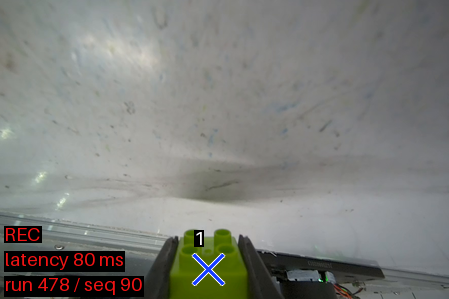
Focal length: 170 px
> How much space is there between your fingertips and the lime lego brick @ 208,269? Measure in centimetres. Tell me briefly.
Looks like 2.8 cm.
